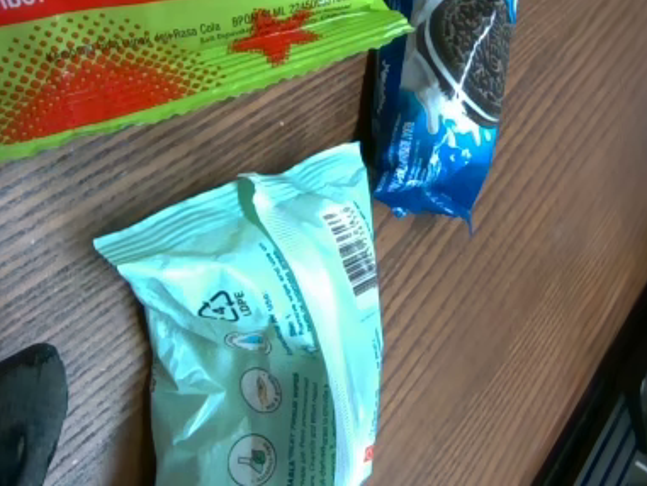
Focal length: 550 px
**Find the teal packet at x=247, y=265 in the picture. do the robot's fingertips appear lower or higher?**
lower

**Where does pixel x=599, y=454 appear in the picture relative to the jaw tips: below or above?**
below

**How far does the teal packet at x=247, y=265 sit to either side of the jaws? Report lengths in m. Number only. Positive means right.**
-0.022

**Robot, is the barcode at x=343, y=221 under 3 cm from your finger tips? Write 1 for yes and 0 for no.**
0

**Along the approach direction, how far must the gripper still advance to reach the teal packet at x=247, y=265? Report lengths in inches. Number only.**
1.4

